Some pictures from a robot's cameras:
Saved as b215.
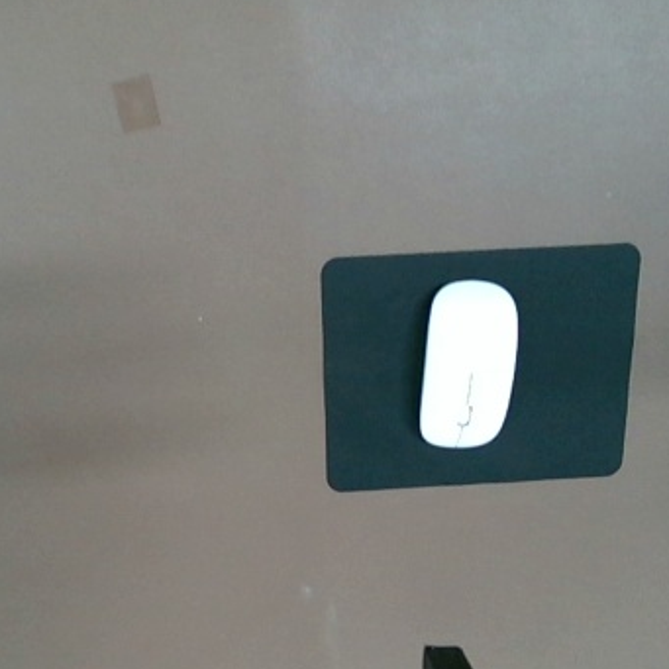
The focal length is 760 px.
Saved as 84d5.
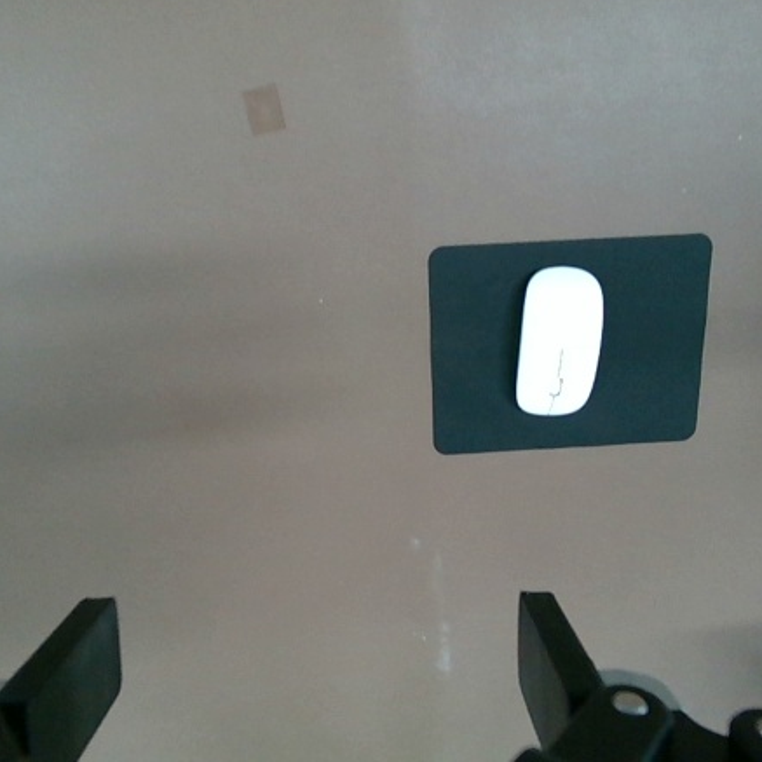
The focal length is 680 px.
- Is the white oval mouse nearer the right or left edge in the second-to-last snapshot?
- Right
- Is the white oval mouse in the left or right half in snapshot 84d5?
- Right
